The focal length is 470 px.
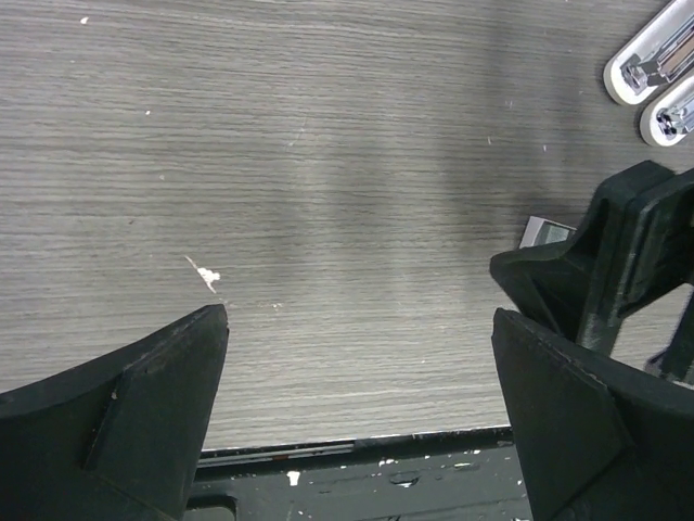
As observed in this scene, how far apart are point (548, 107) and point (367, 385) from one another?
7.37 inches

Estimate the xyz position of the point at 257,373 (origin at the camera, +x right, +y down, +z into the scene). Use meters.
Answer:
(-0.048, 0.062, 0.256)

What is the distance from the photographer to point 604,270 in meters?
0.142

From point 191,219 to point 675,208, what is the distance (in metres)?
0.201

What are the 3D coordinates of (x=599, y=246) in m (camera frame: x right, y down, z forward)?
(0.085, -0.005, 0.154)

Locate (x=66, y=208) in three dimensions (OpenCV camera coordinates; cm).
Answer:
(-13.2, -2.4, 22.5)

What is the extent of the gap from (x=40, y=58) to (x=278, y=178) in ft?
0.378

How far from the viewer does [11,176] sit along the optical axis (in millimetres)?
218

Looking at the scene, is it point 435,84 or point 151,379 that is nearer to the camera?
point 151,379

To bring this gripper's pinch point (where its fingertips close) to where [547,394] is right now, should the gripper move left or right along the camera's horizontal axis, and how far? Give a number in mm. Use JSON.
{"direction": "right", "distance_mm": 42}

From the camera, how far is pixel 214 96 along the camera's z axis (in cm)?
22.6

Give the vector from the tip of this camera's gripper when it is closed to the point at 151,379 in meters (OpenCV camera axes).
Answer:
(-0.044, 0.006, -0.051)

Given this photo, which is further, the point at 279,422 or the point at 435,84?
the point at 279,422

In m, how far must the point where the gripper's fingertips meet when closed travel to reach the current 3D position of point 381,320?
0.116

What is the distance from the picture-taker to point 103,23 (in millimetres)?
213

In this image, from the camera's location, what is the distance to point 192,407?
121 mm

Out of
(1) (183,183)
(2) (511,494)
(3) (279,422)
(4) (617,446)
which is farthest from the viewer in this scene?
(2) (511,494)

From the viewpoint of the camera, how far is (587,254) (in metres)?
0.157

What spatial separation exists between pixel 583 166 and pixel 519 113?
0.170ft

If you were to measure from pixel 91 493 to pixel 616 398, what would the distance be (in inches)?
3.47

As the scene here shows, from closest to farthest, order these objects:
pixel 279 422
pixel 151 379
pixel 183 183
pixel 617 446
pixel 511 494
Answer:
pixel 617 446
pixel 151 379
pixel 183 183
pixel 279 422
pixel 511 494

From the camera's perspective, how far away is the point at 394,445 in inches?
11.06

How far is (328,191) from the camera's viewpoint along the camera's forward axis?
0.244 meters

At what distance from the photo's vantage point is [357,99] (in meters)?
0.238

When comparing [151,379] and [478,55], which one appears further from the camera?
[478,55]

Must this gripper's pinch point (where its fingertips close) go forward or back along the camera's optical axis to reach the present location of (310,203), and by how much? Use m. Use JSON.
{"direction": "forward", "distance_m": 0.095}

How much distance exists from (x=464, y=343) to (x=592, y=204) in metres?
0.153
